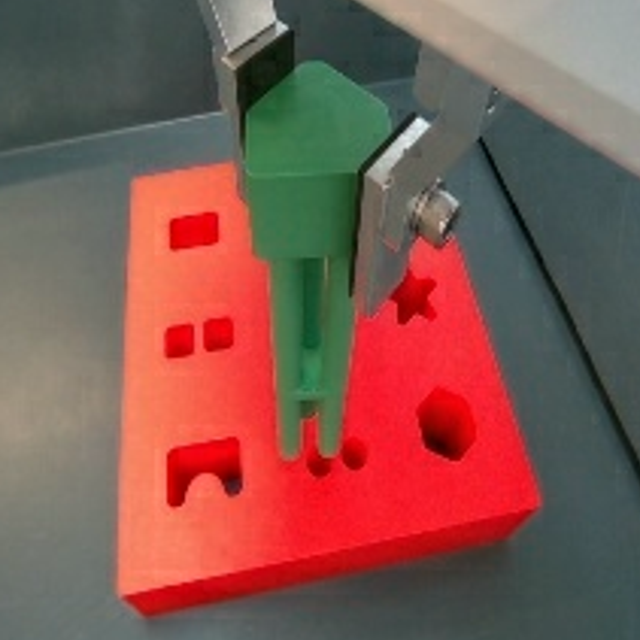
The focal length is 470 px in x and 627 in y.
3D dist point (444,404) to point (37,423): 277 mm
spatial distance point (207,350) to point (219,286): 34 mm
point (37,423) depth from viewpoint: 320 mm
